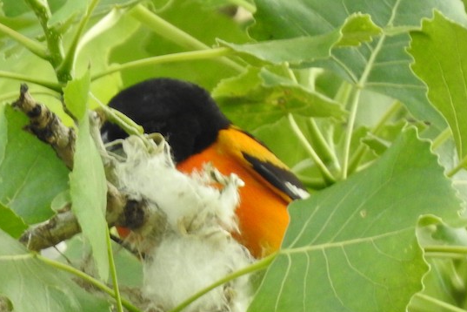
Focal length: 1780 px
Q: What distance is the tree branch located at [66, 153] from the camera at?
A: 40.9 centimeters
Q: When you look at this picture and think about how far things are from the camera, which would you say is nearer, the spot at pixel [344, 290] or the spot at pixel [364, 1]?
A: the spot at pixel [344, 290]
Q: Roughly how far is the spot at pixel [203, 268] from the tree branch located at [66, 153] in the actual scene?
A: 4.8 centimeters
